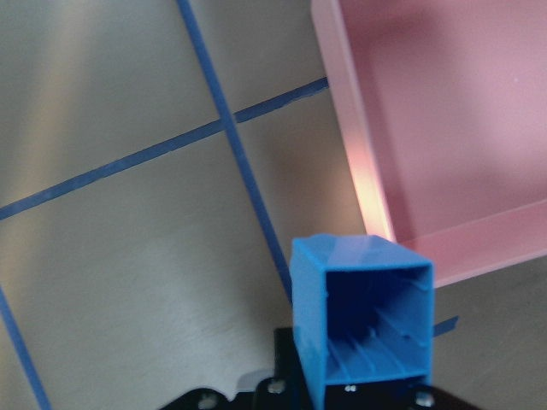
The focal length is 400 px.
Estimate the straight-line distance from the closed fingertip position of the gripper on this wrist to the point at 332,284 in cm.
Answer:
3.3

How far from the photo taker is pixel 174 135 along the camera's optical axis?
336 millimetres

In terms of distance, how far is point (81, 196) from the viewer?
33.7cm

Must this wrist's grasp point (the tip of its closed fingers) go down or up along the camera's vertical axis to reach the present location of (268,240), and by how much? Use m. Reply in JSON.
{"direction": "up", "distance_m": 0.027}

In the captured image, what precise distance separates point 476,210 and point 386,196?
79 mm

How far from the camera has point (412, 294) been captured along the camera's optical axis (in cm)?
20.3

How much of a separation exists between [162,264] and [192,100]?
5.62 inches

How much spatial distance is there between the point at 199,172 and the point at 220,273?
9.0 cm

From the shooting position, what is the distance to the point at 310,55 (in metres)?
0.333

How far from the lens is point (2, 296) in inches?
13.33

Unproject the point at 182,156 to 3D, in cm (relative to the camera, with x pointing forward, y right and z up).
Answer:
(33.7, -8.1, 4.1)

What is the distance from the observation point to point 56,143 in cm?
33.4

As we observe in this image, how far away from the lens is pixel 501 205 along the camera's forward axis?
1.117 ft

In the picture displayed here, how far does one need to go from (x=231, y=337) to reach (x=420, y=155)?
22.6 centimetres

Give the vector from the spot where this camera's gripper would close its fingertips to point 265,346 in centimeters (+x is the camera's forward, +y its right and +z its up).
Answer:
(18.3, -2.2, -6.5)

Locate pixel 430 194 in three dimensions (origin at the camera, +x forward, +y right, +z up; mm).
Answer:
(339, 131, 9)

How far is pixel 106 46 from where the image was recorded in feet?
1.089

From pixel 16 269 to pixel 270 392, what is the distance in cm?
31.5

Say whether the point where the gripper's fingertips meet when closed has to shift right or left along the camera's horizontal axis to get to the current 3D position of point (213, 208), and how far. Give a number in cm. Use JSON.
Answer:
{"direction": "left", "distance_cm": 6.7}

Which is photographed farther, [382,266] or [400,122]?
[400,122]

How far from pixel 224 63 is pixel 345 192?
0.493ft

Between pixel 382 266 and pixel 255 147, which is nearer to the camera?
pixel 382 266

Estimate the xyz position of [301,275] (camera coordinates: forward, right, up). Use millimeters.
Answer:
(152, 9, -27)

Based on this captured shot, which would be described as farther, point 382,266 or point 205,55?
point 205,55

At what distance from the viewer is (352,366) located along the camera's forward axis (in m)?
0.127
